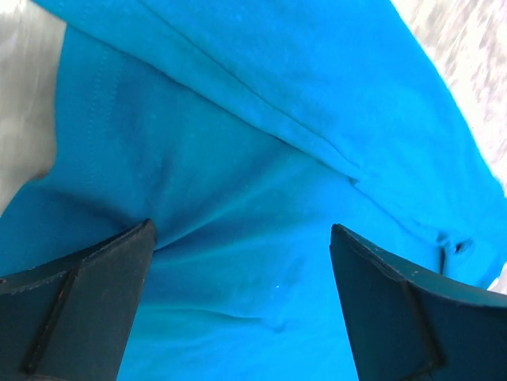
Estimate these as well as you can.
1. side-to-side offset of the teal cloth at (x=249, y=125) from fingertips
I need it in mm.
Right: 4 millimetres
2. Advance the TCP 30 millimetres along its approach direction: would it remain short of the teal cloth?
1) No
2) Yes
2
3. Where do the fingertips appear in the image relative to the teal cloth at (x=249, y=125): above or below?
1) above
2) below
2
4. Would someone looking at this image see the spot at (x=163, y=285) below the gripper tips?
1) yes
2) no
1
